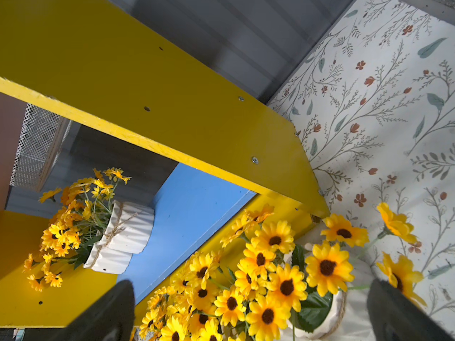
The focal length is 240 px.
(1) Would you say the white ribbed pot near (124, 240) is wider than 100 mm?
Solution: no
(2) Hey, in this wrist-cam shot, is the blue board near (198, 202) down or up from the sunflower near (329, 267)?
Solution: up
(3) Using the wrist camera's axes, express the position of the white ribbed pot near (124, 240) relative to the blue board near (198, 202) as left/right, up/down and forward/back distances. I need it in mm.
Solution: left 171 mm, down 89 mm, forward 101 mm
(4) For the sunflower to end up at the blue board near (198, 202), does it shift right or left?
Solution: left
(5) Taking the sunflower as the reference, is the white ribbed pot near (124, 240) closer or farther from the camera's point of view?
Solution: farther
